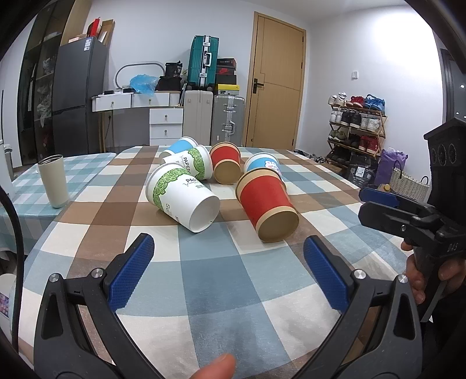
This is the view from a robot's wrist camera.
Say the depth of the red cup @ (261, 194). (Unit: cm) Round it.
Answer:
25
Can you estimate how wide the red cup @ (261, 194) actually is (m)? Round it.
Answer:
0.06
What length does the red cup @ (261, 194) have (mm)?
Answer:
118
